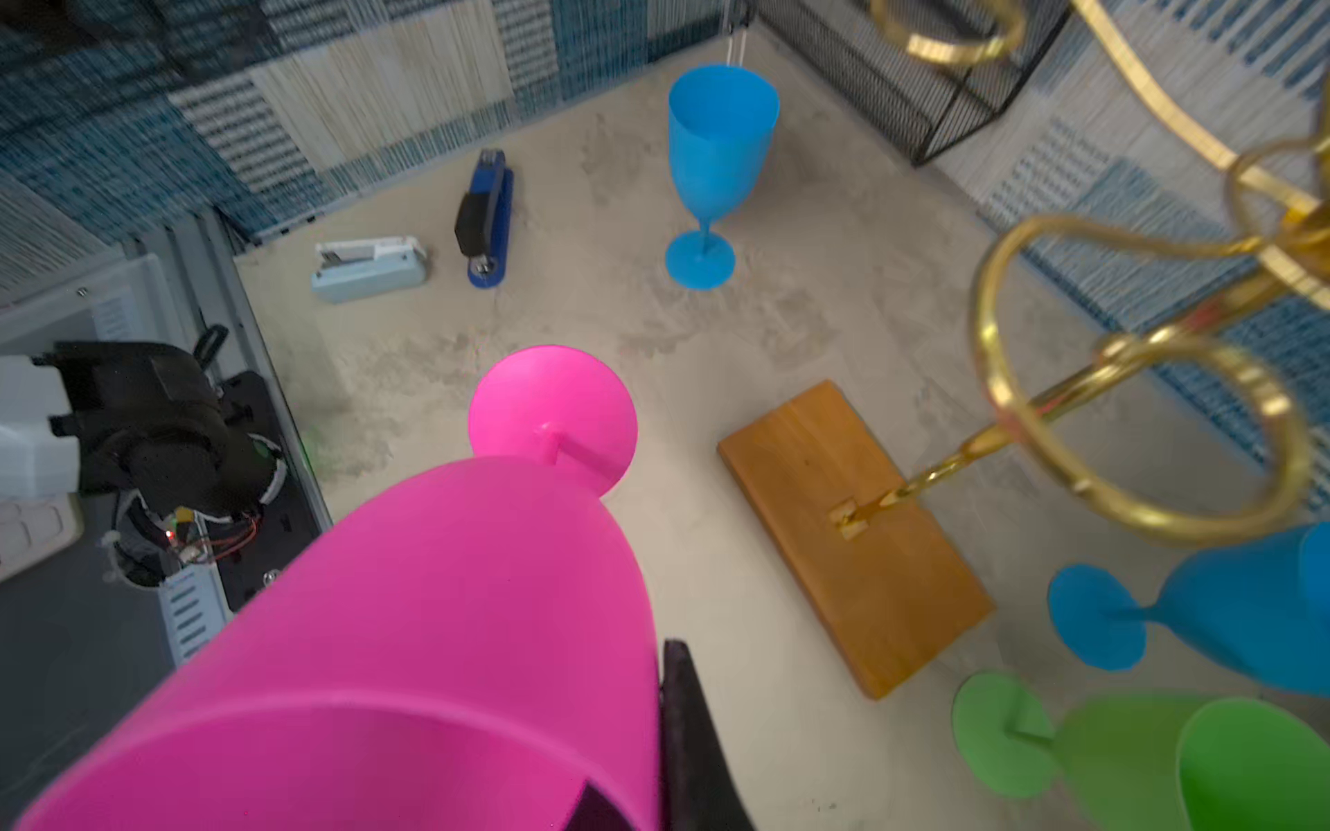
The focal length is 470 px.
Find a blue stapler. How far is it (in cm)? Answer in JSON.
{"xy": [487, 203], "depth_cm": 46.3}
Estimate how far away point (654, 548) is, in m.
0.39
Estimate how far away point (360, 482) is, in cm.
40.7
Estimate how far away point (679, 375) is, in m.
0.45
